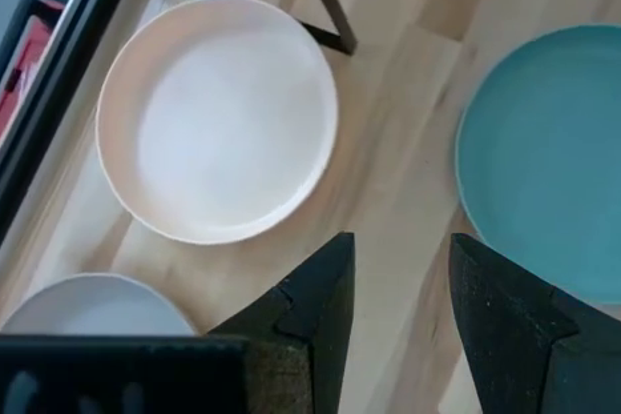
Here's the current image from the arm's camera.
the pale pink plate at <217, 117> depth along approach from the jaw tips (cm) ... 23
the grey-white plate at <97, 304> distance along gripper axis (cm) ... 18
Wrist-cam up/down from the gripper's centerline toward the grey-white plate at <97, 304> ... down
the grey-white plate at <97, 304> lateral side vs the fingertips ... left
